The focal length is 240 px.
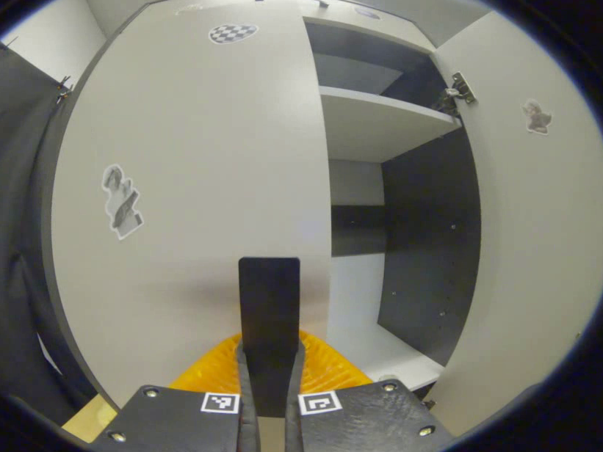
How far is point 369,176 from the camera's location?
50.9cm

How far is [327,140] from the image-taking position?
1.273 feet

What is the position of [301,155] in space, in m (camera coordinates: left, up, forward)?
(-0.001, 0.057, 0.161)

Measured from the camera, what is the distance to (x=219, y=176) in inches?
5.92

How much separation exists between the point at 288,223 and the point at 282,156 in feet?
0.176

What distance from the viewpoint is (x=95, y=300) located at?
0.129m

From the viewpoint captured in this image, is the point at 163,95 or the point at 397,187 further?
the point at 397,187

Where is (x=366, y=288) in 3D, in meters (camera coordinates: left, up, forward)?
(-0.155, -0.162, 0.515)

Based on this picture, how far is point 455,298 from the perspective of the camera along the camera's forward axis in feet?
1.033

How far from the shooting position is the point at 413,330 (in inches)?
16.35

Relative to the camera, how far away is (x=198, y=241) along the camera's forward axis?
14.7 cm

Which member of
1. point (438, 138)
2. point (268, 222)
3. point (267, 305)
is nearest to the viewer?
point (267, 305)

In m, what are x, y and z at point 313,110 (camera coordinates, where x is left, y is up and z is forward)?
(-0.013, 0.102, 0.164)

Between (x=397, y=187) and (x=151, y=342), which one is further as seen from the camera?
(x=397, y=187)

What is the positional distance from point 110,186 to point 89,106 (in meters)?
0.111

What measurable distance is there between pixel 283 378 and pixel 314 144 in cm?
17.2

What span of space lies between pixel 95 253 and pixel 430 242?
1.552ft

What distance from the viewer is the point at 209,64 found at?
15.0 cm

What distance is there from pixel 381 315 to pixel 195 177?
0.551 m

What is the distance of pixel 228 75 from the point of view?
0.153m

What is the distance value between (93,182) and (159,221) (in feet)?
0.252

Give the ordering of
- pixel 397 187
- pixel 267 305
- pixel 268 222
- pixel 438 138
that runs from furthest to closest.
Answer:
pixel 397 187 → pixel 438 138 → pixel 268 222 → pixel 267 305
